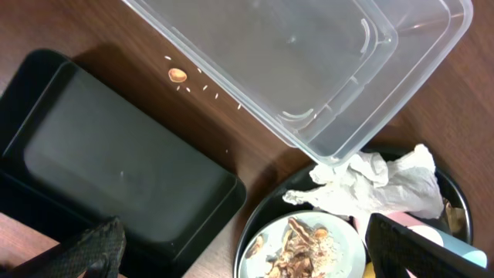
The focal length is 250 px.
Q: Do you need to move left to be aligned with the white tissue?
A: No.
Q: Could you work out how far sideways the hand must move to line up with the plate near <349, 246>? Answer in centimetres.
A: 15 cm to the right.
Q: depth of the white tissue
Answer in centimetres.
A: Approximately 32 cm.
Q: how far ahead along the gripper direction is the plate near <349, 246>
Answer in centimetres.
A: Approximately 19 cm.
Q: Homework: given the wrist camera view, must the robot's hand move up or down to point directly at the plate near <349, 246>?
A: Down.
